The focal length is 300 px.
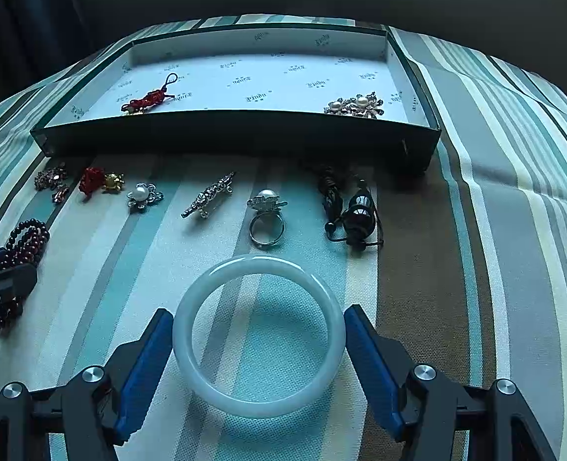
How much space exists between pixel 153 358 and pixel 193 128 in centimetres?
14.9

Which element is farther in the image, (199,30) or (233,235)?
(199,30)

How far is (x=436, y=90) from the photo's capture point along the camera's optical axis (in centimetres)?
26.6

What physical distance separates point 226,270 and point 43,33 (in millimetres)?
951

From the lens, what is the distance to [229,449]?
100 mm

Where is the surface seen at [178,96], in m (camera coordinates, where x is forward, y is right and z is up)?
(0.261, -0.099, 0.131)

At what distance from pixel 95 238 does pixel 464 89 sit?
0.38 meters

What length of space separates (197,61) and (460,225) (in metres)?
0.33

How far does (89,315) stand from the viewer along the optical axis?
0.14m

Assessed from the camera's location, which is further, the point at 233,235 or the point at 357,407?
the point at 233,235

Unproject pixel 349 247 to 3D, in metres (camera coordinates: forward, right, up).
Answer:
(0.158, 0.035, -0.009)

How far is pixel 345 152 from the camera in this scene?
190mm

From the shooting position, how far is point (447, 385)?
6.8 centimetres

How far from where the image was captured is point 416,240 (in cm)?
15.8

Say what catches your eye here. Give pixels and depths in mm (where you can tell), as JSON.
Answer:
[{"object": "pearl ring", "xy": [265, 214]}, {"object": "black pendant", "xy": [354, 212], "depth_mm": 156}, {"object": "white jade bangle", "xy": [259, 335]}]

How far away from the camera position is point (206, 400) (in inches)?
3.92

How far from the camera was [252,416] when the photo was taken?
0.10 meters
